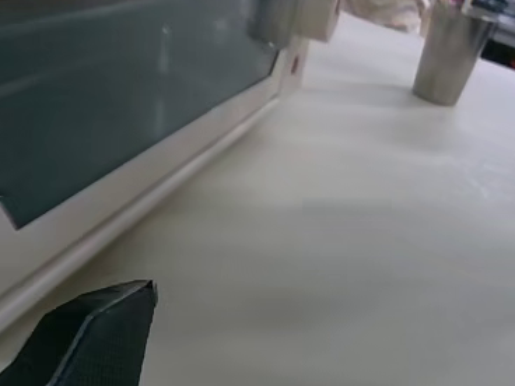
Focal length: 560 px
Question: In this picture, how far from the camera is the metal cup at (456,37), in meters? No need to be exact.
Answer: 0.47

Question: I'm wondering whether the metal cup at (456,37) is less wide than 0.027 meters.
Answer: no

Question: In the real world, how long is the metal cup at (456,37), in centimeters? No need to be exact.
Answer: 8

